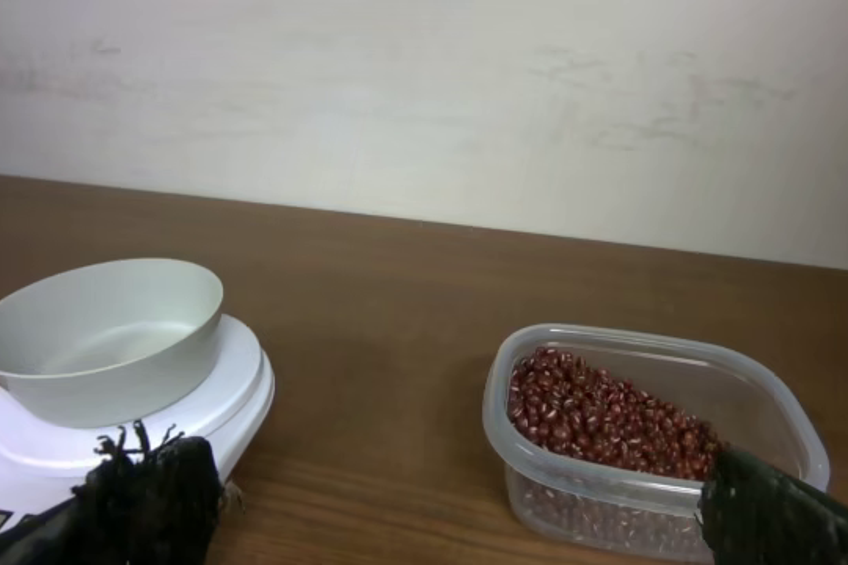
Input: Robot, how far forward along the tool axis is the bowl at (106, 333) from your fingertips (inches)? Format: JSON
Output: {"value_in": 8}
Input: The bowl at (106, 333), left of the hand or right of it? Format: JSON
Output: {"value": "left"}
